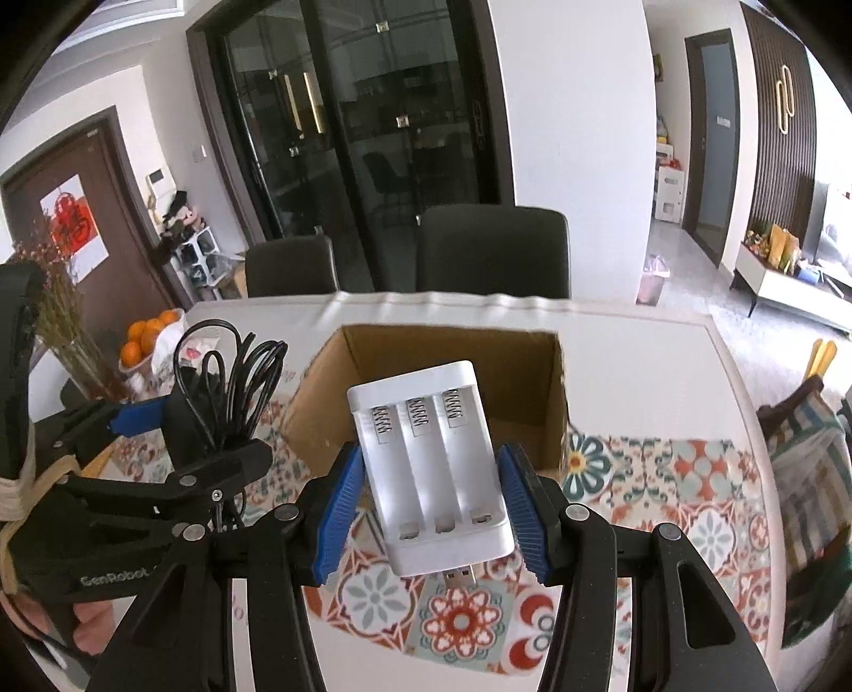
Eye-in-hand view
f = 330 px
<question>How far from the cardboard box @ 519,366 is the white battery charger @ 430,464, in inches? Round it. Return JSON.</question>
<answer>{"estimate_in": 9}</answer>
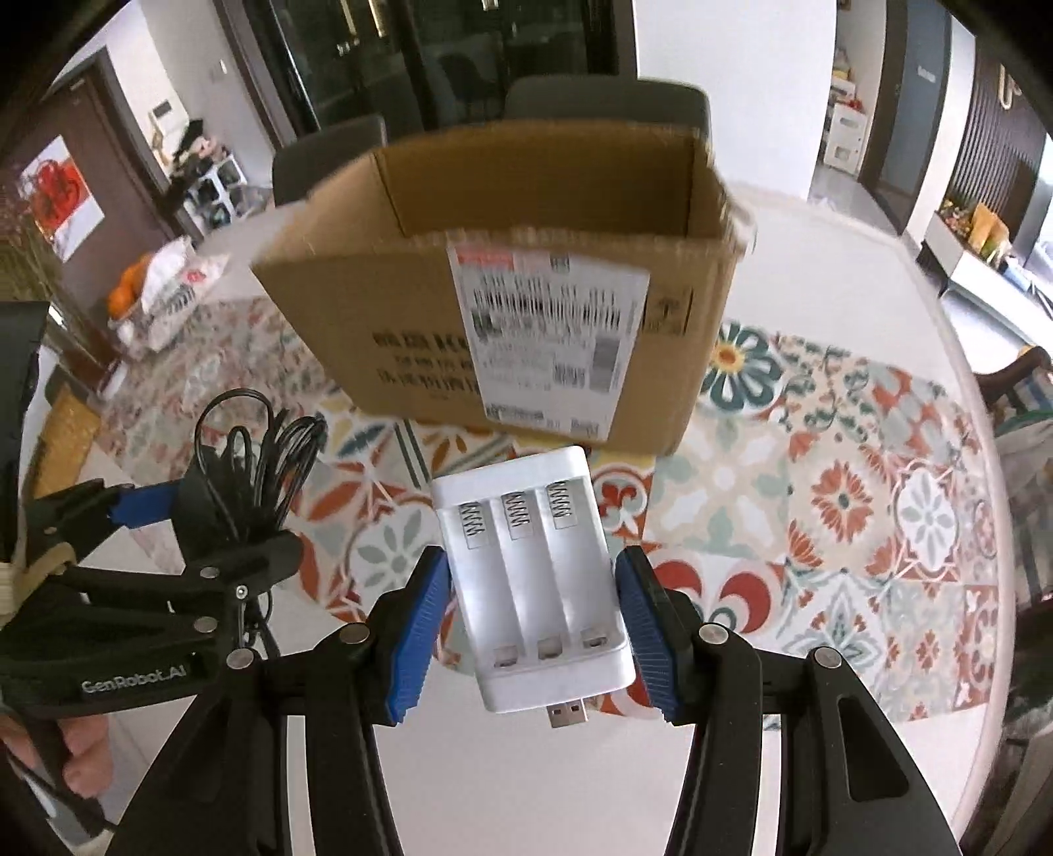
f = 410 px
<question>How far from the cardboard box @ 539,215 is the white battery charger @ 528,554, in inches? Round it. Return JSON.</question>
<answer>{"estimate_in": 10}</answer>
